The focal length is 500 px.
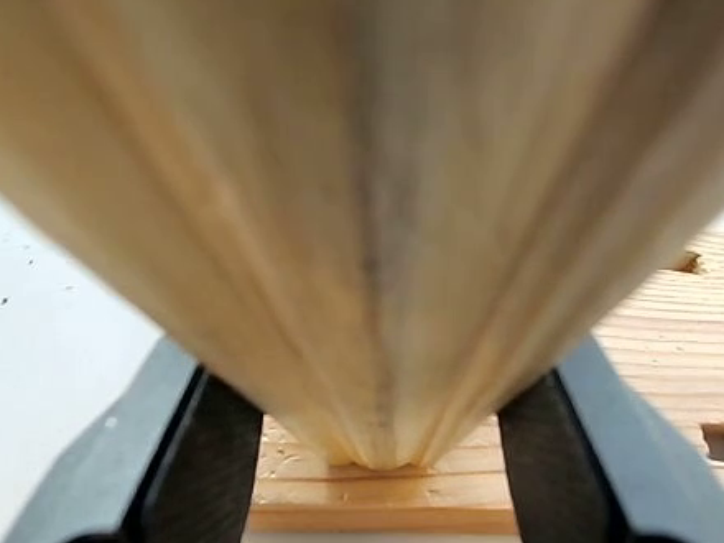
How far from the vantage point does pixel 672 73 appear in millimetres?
37

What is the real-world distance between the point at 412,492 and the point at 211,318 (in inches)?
2.92

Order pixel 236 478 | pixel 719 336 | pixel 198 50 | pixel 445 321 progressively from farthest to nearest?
pixel 719 336
pixel 236 478
pixel 445 321
pixel 198 50

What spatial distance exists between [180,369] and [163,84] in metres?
0.043

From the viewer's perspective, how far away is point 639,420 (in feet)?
0.198

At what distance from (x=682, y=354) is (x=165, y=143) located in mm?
151

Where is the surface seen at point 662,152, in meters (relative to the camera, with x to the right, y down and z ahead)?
(0.026, -0.010, 0.042)

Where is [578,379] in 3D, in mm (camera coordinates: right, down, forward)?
(29, 14, 65)

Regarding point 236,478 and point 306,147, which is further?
point 236,478

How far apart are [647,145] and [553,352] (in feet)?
0.104

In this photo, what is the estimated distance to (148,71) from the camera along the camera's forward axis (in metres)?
0.038

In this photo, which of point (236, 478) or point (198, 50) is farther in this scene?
point (236, 478)

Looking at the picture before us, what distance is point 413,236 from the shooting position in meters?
0.048

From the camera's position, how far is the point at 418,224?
0.153 ft

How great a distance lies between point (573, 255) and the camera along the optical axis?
0.050 m

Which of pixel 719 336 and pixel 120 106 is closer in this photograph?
pixel 120 106

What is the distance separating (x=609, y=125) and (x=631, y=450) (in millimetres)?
39

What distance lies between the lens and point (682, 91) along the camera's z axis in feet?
0.125

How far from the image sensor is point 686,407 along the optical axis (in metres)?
0.129

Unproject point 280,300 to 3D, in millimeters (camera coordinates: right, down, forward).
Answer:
(-9, 3, 56)

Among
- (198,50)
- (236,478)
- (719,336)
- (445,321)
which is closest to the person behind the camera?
(198,50)

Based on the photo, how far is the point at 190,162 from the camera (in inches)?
1.70
